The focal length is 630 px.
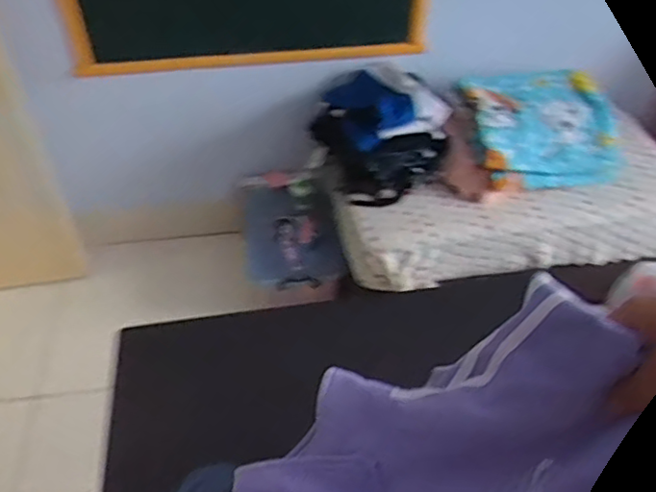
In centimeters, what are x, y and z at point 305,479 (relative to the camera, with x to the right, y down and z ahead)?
(-1.8, 18.9, 51.5)

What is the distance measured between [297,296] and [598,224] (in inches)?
31.97

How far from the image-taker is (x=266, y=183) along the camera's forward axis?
202.4 cm

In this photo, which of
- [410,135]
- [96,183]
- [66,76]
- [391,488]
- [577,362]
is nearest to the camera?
[577,362]

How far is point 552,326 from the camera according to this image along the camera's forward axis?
43.5 cm

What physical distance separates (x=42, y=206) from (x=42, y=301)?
303 mm

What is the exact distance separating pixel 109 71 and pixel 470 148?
3.343ft

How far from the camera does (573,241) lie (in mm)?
1659

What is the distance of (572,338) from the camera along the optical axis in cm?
43.2

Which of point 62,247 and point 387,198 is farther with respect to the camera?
point 62,247

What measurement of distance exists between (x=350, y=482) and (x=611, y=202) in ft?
4.725

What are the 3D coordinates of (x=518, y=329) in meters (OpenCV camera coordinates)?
(0.137, 0.060, 0.455)

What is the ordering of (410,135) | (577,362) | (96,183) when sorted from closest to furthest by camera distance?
1. (577,362)
2. (410,135)
3. (96,183)

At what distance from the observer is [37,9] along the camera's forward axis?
62.86 inches

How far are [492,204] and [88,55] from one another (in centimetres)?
116.4

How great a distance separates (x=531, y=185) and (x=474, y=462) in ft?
4.220

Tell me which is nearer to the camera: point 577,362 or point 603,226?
point 577,362

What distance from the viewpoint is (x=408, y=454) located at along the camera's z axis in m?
0.493

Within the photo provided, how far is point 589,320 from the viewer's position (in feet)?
1.397

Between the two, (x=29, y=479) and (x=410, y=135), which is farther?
(x=29, y=479)

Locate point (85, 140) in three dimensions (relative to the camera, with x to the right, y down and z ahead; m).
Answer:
(-0.711, -0.308, 1.855)

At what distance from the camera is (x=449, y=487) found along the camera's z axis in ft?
1.568

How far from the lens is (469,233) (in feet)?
5.264
